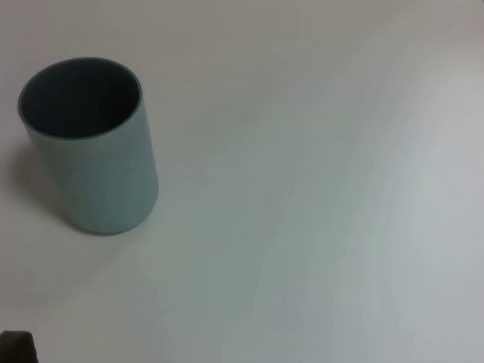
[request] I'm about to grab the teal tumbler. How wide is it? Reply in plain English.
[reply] The width across the teal tumbler works out to 6.1 cm.
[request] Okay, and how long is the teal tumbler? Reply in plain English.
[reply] The span of the teal tumbler along its longest direction is 11.0 cm.
